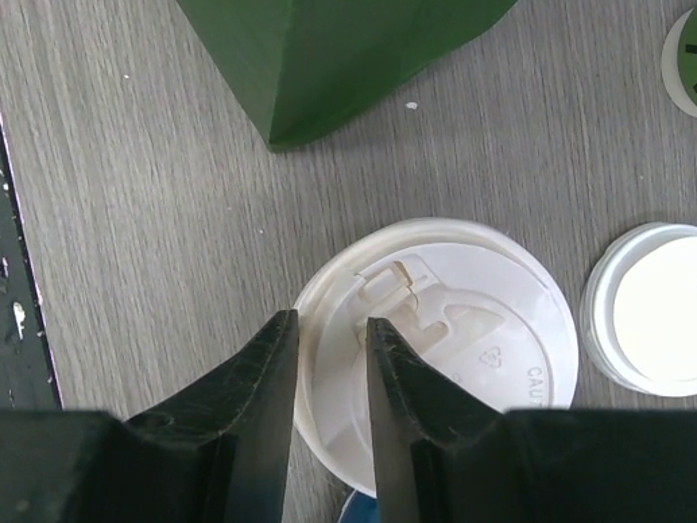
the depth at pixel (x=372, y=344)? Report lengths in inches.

Approximately 4.9 inches

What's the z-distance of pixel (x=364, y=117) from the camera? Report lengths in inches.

Approximately 10.2 inches

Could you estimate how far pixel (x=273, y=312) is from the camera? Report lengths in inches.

Approximately 10.3 inches

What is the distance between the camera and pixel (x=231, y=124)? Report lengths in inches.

Approximately 9.8 inches

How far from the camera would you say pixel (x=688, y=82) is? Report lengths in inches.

Approximately 10.5 inches

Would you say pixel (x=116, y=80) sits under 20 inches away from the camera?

Yes

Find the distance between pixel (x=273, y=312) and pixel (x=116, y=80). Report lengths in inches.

Approximately 5.1 inches

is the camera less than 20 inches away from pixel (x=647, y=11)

Yes

